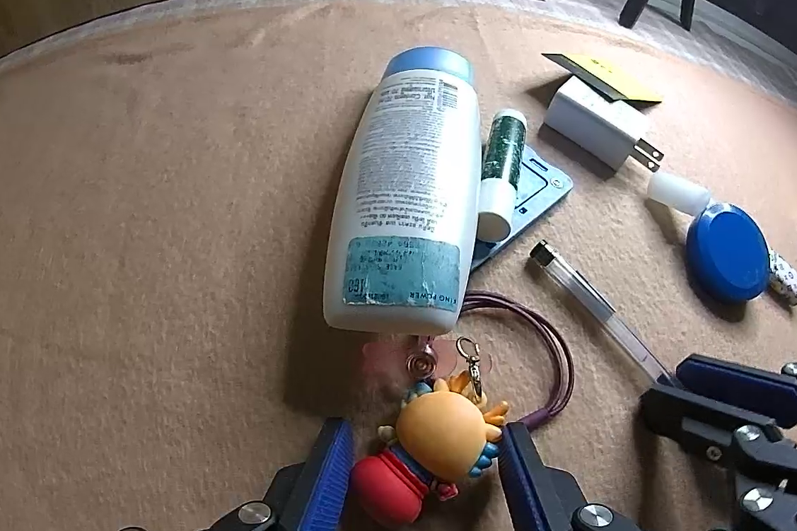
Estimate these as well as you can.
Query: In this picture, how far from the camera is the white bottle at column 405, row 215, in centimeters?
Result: The white bottle at column 405, row 215 appears at a camera distance of 12.2 cm.
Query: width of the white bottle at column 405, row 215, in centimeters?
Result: A grasp on the white bottle at column 405, row 215 requires a jaw opening of about 4.4 cm.
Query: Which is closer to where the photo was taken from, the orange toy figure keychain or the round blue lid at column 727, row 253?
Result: In the comparison between the orange toy figure keychain and the round blue lid at column 727, row 253, the closer to the camera is the orange toy figure keychain.
